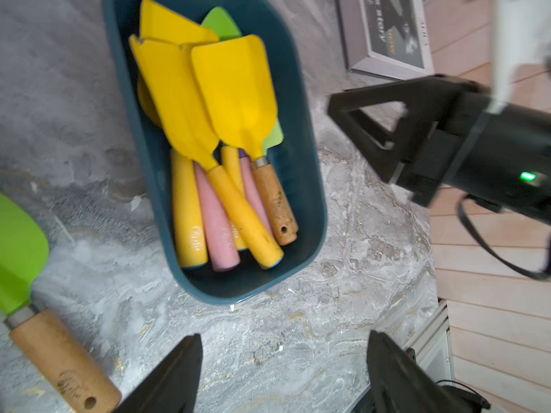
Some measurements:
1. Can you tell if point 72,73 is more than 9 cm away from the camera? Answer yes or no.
yes
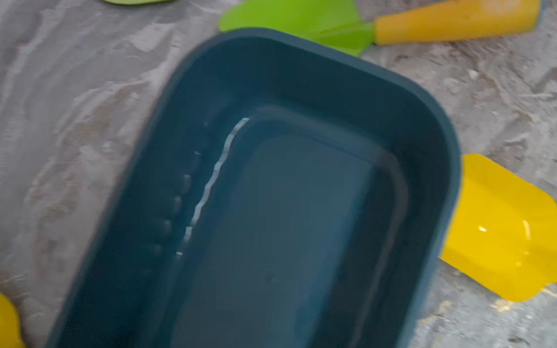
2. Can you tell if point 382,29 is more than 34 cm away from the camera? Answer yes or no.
no
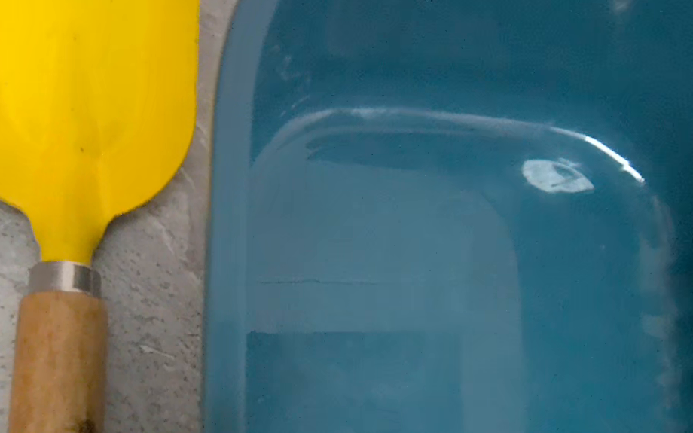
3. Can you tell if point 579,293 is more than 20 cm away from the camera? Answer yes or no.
no
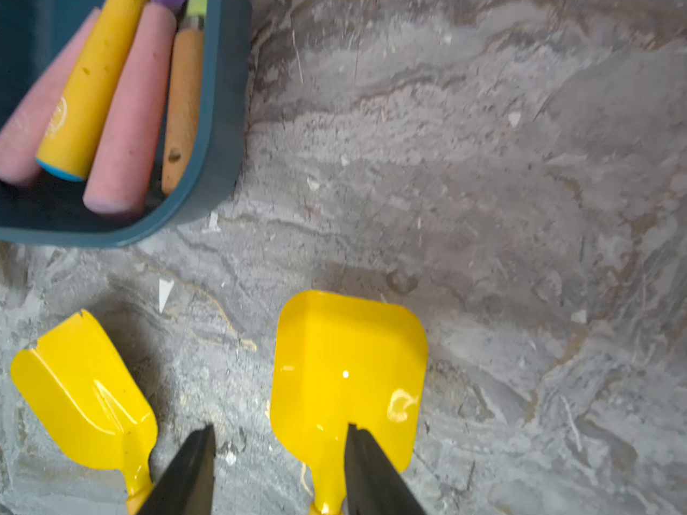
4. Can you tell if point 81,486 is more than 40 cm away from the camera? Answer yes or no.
no
